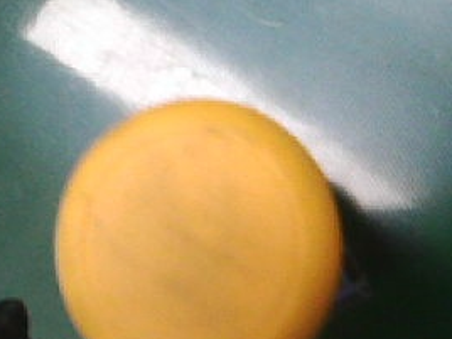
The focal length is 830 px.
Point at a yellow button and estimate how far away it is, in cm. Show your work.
Position in the image: (201, 236)
Edges: (56, 250), (339, 250)
Apparent size = 339 − 56 = 283 px
Actual size ≈ 3.8 cm
Distance = focal length × actual size / apparent size = 830 × 3.8 / 283 = 11.1 cm
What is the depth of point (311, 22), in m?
0.183
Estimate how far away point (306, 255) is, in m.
0.106
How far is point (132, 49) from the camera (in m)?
0.187
